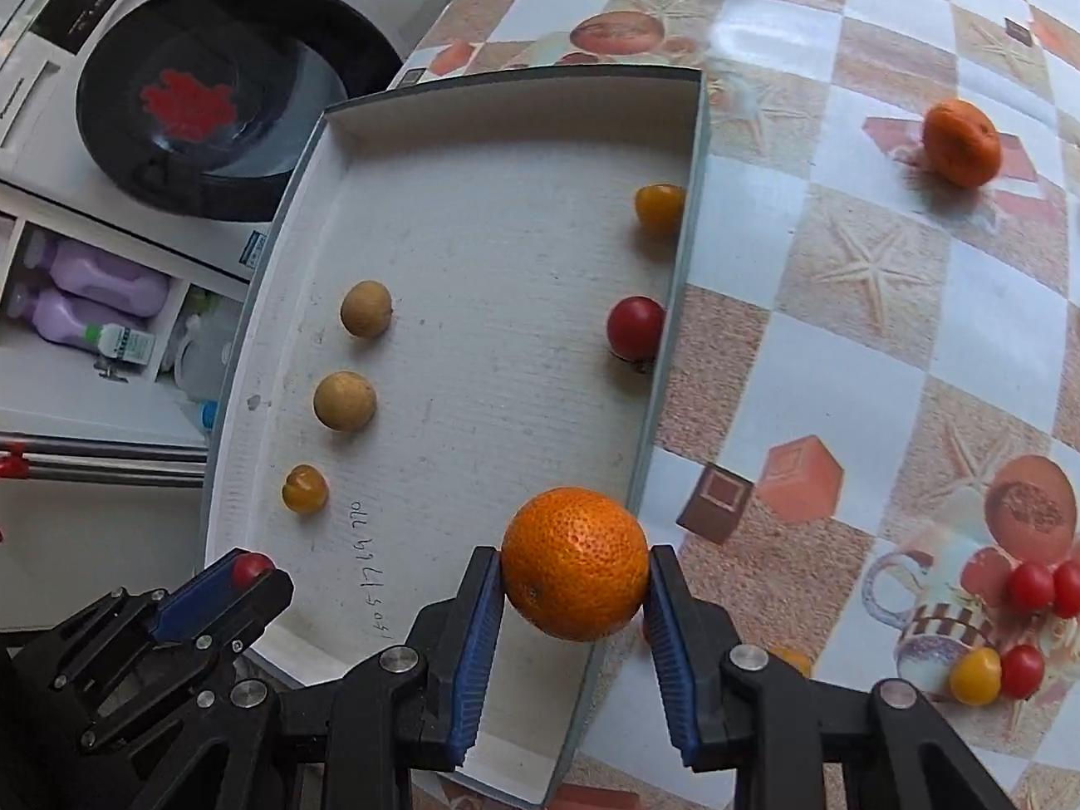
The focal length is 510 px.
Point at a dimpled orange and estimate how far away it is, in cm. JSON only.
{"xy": [571, 551], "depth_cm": 10.2}
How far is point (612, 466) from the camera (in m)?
0.185
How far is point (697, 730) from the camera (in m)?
0.064
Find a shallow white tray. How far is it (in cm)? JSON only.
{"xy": [483, 198], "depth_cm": 21.5}
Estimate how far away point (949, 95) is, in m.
0.154
